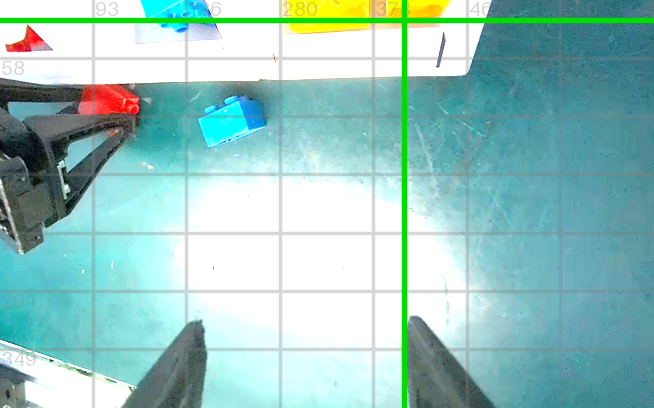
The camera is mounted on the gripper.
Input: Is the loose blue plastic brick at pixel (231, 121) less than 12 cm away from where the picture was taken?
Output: nope
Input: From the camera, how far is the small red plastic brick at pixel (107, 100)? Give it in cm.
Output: 22.9 cm
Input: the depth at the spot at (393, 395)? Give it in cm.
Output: 27.0 cm
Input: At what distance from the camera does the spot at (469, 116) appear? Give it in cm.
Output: 21.3 cm
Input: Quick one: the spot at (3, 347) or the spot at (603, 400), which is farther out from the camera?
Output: the spot at (3, 347)
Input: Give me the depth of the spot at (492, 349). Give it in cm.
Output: 24.8 cm
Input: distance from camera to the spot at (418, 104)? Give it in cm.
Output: 21.5 cm
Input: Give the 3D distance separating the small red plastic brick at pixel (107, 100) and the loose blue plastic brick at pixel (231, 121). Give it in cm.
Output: 11.0 cm
